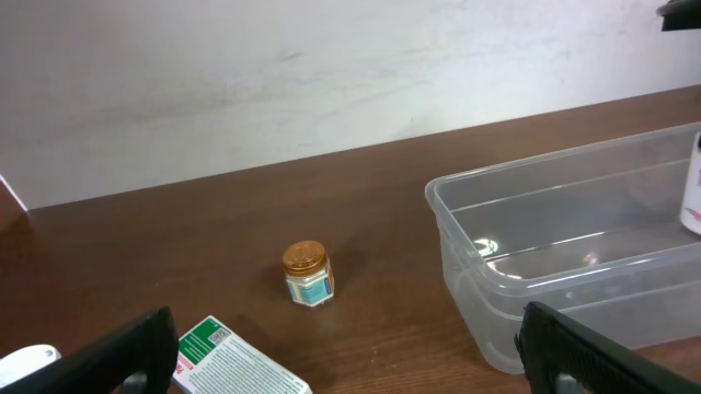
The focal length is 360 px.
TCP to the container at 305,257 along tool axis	18.9cm
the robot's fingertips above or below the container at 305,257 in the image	below
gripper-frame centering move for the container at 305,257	4.2cm left, 11.4cm down
